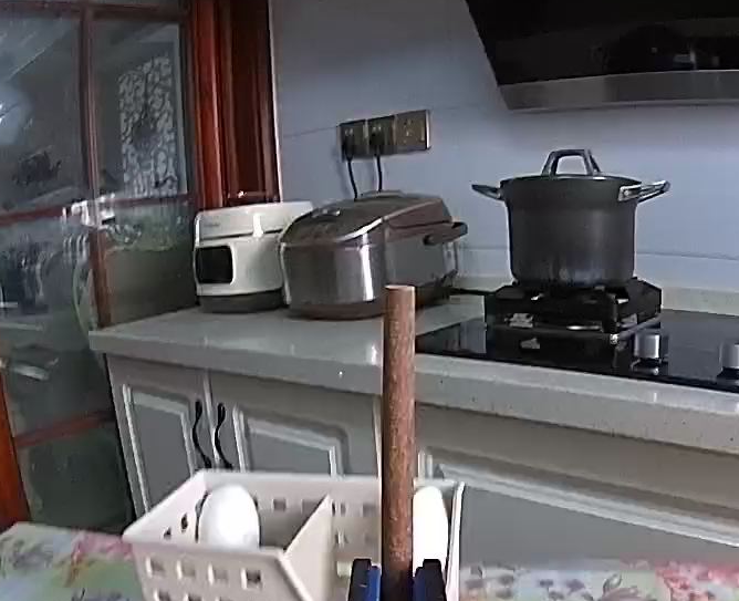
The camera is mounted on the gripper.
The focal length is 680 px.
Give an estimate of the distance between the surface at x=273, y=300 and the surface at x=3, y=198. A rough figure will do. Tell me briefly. About 0.7m.
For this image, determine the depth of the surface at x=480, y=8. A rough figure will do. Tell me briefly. The camera is 1.1m from the surface at x=480, y=8.
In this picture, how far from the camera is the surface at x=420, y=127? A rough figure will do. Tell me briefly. I'd estimate 1.5m.
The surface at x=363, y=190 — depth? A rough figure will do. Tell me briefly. Depth: 1.6m.
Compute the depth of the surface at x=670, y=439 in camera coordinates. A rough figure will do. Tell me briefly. The depth is 0.6m.
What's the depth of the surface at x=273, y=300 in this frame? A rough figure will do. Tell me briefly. I'd estimate 1.4m.
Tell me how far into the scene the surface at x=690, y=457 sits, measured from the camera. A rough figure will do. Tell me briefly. 0.6m, roughly.
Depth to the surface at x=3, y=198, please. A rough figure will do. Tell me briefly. 1.4m or so.
